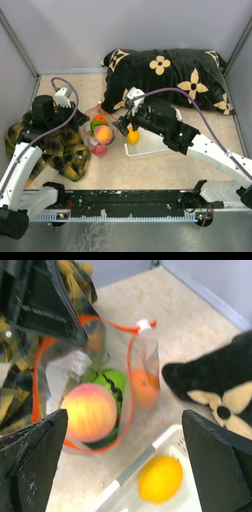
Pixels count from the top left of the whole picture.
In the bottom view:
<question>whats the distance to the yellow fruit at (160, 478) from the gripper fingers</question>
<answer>9.5 inches.</answer>
